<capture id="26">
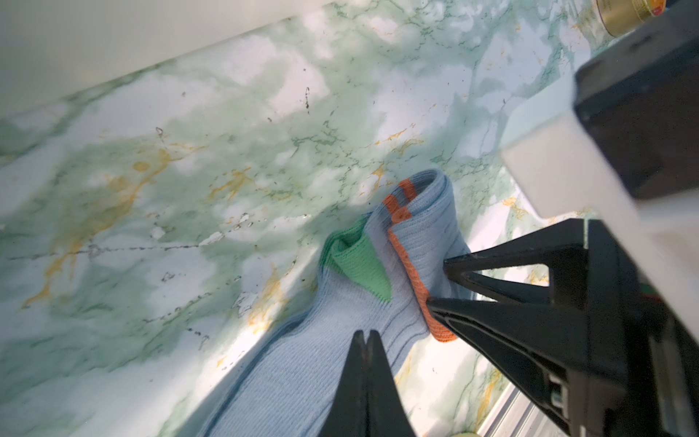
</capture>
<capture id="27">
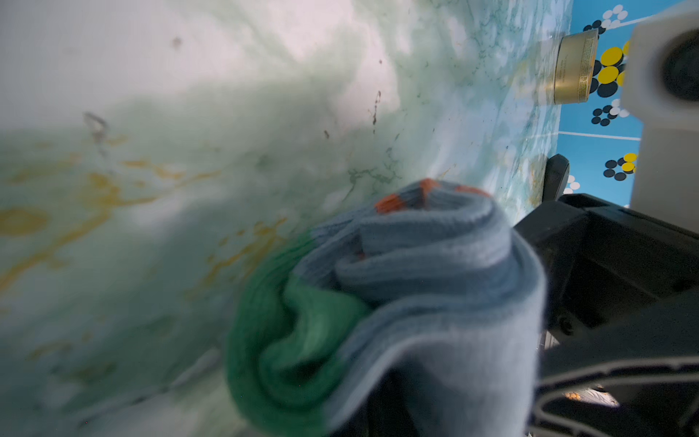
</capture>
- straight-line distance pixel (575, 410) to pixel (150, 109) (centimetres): 14
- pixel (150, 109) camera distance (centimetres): 5
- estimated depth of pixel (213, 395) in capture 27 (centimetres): 6
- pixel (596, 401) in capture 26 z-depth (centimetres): 8
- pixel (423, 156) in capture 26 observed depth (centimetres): 19
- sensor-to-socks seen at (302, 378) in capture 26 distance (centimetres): 14
